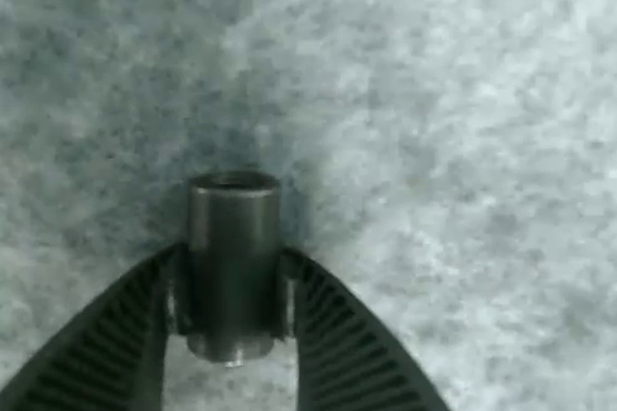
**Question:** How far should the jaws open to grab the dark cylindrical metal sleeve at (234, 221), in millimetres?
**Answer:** 16 millimetres

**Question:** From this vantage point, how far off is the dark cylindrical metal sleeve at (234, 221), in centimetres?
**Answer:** 10.2 centimetres

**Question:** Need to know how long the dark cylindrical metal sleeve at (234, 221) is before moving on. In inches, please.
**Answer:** 1.4 inches

